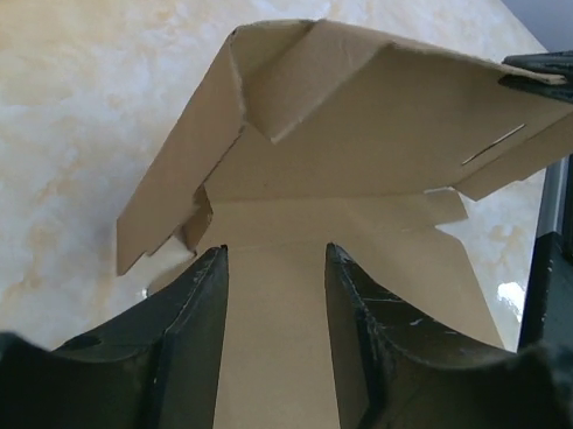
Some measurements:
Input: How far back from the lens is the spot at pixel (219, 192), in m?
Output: 0.240 m.
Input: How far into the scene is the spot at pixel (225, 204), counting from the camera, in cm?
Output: 25.4 cm.
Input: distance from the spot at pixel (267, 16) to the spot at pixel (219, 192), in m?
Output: 0.168 m.
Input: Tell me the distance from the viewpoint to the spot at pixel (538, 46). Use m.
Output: 0.616 m.
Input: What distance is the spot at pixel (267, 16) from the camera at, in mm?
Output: 336 mm.
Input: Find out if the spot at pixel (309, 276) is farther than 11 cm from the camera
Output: Yes.
